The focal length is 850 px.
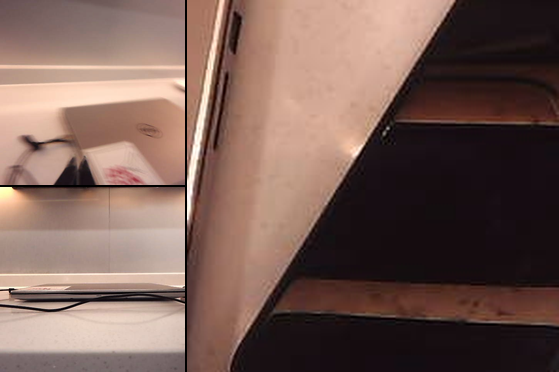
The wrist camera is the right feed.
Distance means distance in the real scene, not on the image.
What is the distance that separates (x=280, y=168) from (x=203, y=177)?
0.081 feet

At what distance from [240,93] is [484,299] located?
0.107m

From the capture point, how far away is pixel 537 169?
231mm

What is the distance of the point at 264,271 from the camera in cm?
25.6

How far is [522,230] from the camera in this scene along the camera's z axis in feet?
0.747

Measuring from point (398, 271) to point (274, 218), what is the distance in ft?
0.153

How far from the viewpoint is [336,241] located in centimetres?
24.3

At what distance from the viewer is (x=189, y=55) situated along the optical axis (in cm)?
26.2

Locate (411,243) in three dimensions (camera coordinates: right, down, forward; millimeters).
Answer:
(11, 16, 236)

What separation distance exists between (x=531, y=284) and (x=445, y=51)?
74 mm

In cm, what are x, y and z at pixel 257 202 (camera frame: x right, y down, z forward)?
(-3.5, 0.5, 26.4)

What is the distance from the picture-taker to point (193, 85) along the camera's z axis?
0.847ft

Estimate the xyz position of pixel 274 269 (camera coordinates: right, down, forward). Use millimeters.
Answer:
(-29, 24, 255)

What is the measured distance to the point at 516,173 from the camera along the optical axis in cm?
23.2

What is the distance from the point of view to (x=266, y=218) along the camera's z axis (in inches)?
10.28

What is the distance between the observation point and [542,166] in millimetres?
231
